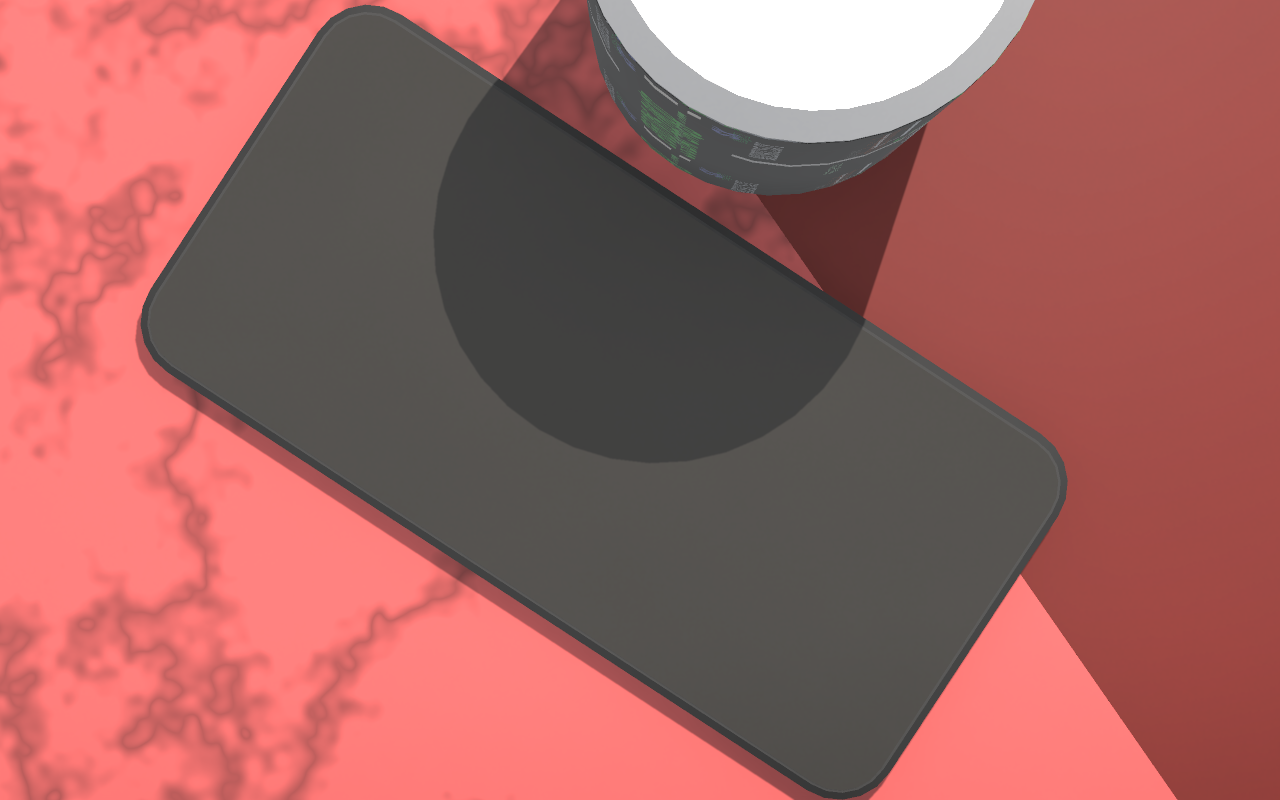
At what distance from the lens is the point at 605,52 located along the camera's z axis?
40.9cm

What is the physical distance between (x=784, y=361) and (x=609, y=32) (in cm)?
11.5

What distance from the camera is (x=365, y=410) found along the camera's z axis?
0.47 meters

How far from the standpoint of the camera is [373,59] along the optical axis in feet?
1.54

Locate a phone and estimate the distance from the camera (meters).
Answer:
(603, 402), 0.469 meters

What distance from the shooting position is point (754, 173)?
0.42 metres

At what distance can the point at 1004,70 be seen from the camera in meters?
0.48

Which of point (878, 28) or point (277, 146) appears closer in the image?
point (878, 28)

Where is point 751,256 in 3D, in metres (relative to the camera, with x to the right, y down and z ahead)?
(0.020, -0.026, 0.469)

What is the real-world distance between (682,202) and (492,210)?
34 mm

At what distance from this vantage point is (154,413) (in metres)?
0.48

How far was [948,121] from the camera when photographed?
477 mm

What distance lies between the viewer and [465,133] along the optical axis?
469 millimetres

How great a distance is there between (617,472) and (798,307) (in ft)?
0.14

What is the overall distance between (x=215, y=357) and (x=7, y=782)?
8.8cm

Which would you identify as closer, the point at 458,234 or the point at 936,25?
the point at 936,25

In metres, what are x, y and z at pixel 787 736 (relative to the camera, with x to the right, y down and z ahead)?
(0.027, 0.061, 0.470)
